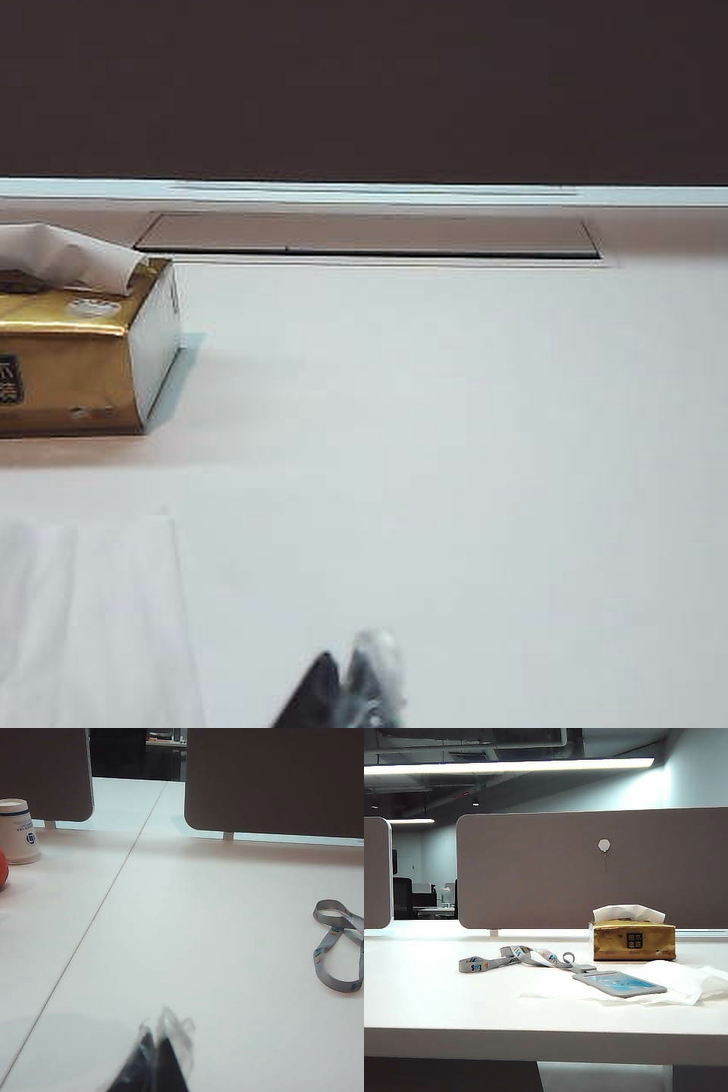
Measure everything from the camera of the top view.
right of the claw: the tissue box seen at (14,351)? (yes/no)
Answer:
no
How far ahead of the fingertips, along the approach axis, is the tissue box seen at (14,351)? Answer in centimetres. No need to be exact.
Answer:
26
